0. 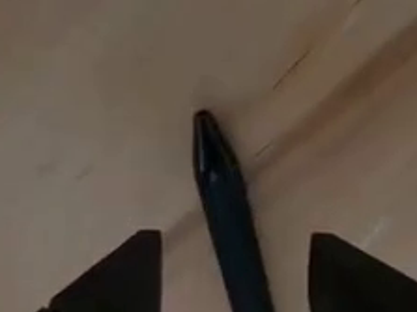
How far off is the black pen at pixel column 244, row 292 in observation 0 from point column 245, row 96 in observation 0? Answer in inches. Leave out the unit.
1.9

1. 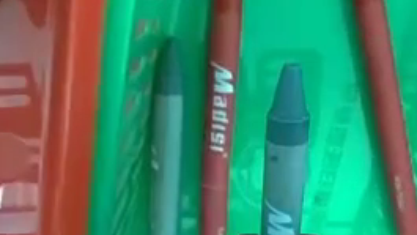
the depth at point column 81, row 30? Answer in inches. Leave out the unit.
3.1

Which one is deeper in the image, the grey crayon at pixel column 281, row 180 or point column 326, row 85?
point column 326, row 85

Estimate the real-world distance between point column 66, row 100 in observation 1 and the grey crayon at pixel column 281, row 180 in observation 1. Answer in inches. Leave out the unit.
1.6

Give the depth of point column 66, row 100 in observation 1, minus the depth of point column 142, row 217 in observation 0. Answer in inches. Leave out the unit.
-2.3

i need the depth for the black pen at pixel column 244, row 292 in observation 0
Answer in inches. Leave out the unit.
5.6

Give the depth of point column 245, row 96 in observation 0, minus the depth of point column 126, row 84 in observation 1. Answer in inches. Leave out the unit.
1.7

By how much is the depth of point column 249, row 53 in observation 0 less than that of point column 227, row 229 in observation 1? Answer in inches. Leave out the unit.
0.8

